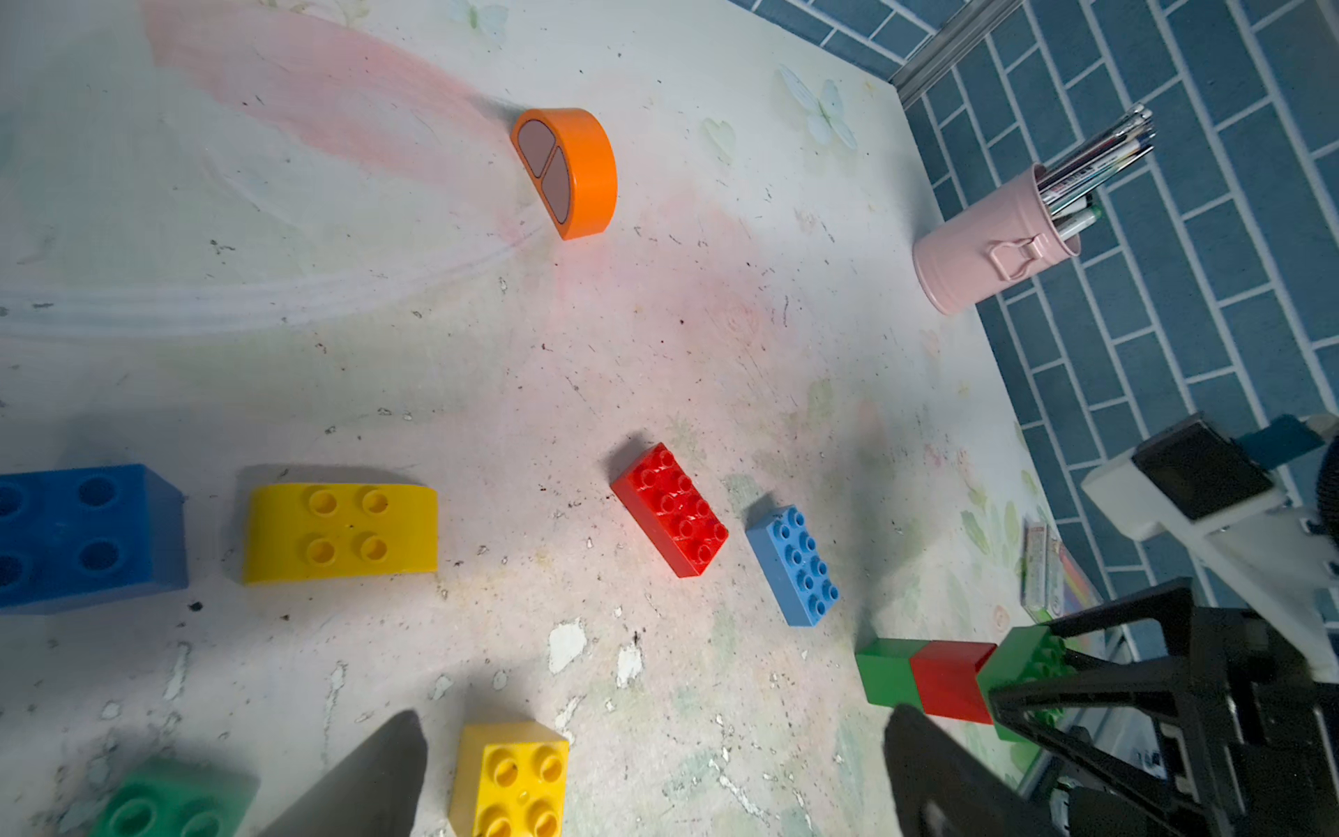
### Estimate the camera's range to the blue square at [783, 545].
28.7 cm.

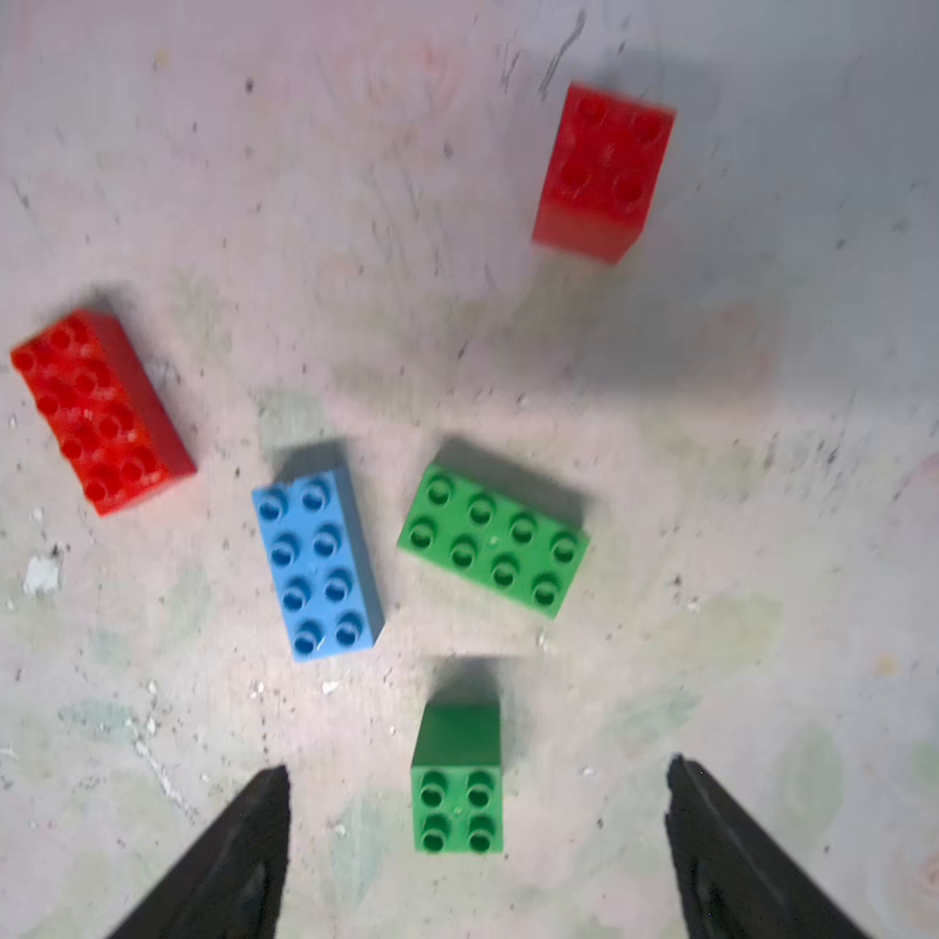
### Estimate the camera's range to the green square brick at [455, 757].
19.0 cm.

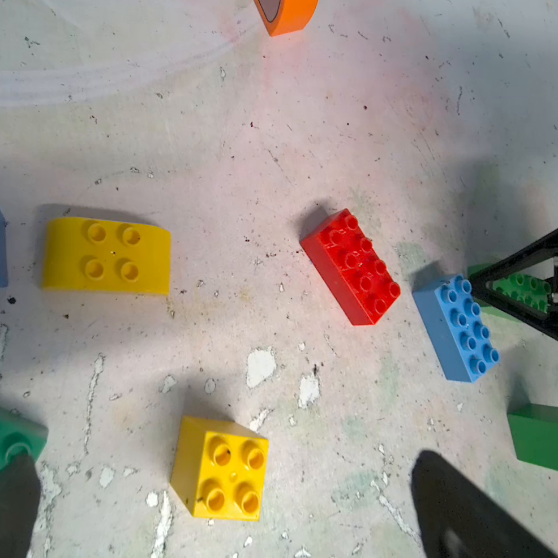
### Estimate the camera's range to the green brick at [537, 422].
27.2 cm.

